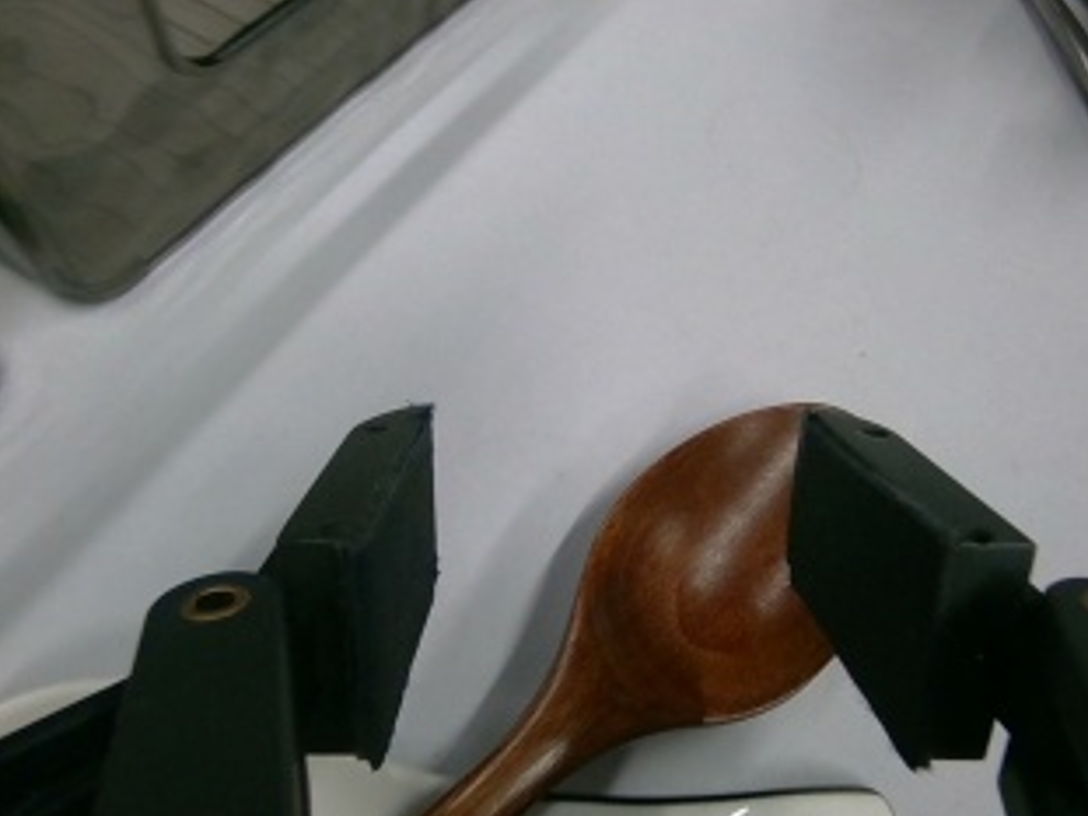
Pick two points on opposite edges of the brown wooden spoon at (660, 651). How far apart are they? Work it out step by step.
True size ≈ 2.9 cm
Opposite edges: (579, 599), (756, 713)
Size in pixels = √((756 - 579)² + (713 - 599)²) = 211 px
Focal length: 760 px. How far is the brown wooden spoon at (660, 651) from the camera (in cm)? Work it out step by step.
Distance from the camera = focal length · true size / size in pixels = 760 · 2.9 / 211 = 10.4 cm
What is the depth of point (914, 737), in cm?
7.1
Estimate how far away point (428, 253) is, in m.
0.161
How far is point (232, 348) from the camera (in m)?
0.144
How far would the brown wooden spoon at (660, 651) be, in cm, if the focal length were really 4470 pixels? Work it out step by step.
Distance from the camera = focal length · true size / size in pixels = 4470 · 2.9 / 211 = 61.4 cm
